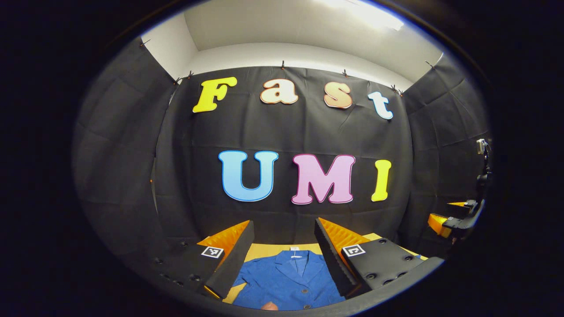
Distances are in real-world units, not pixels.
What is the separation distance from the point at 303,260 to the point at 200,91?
1256 mm

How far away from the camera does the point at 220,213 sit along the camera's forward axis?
2.405 feet

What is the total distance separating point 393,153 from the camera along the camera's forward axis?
2.478 ft

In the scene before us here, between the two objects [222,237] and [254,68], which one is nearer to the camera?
[222,237]

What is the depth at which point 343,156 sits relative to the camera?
71.7cm

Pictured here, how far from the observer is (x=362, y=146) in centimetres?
73.6

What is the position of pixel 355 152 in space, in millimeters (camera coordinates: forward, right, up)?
(730, 417, 61)

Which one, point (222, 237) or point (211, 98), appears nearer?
point (222, 237)

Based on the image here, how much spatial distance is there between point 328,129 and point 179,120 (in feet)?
3.093

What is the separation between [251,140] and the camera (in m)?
0.744

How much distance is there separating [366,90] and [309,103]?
0.501 m

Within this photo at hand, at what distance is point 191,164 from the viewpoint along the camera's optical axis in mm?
717

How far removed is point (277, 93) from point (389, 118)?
2.681 ft

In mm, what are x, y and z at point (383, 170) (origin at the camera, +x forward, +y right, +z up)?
(732, 641, -57)

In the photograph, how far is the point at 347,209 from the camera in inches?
28.52

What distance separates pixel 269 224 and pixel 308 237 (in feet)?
0.827

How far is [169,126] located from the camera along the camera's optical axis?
70.7 centimetres

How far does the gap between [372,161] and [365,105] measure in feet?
1.419

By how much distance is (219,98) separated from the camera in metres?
0.733

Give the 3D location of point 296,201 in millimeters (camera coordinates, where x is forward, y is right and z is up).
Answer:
(716, 75, -235)

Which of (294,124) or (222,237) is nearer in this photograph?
(222,237)
